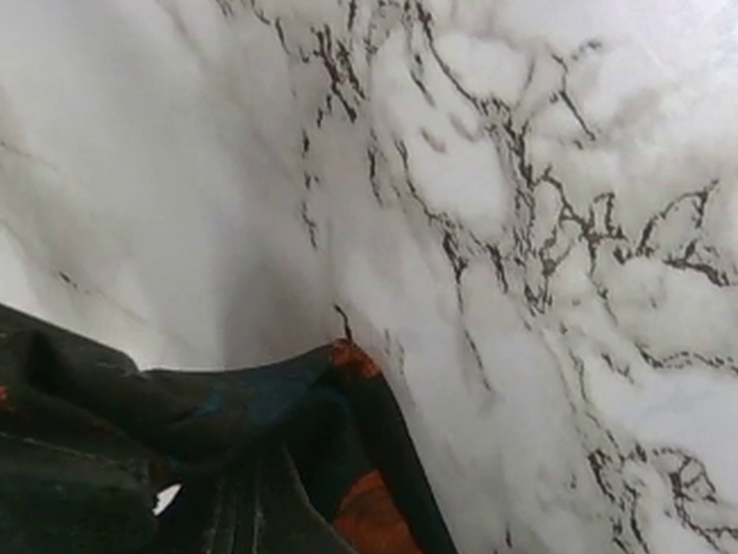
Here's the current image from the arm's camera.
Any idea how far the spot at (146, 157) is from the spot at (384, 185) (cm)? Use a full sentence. A string stretched from the spot at (146, 157) to the spot at (384, 185) would measure 4.7 centimetres.
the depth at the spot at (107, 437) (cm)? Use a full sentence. In this image, the depth of the spot at (107, 437) is roughly 9.2 centimetres.
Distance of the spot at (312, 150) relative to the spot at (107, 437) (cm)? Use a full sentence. From the spot at (107, 437) to the spot at (312, 150) it is 6.8 centimetres.
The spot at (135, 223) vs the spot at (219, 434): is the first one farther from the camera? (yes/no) yes
